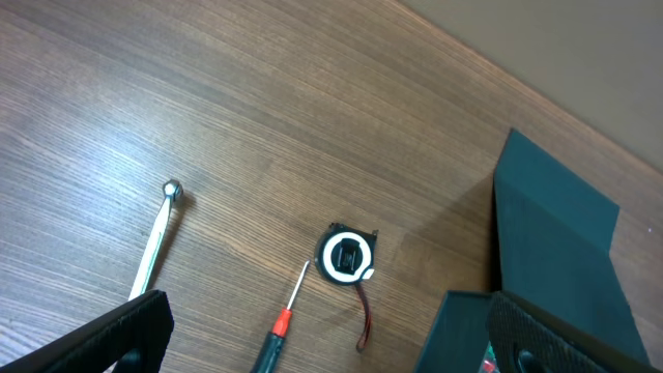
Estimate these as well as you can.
Question: What's the spatial distance between the point at column 35, row 96 and the point at column 259, row 139 (cm)?
Answer: Somewhere around 20.1 centimeters.

Question: What's the spatial distance between the point at column 99, row 30 and the point at column 470, row 267 (cm)?
Answer: Somewhere around 46.5 centimeters.

Question: What's the spatial distance between the point at column 500, row 30 and the point at column 258, row 347 (cm)?
Answer: Somewhere around 46.5 centimeters.

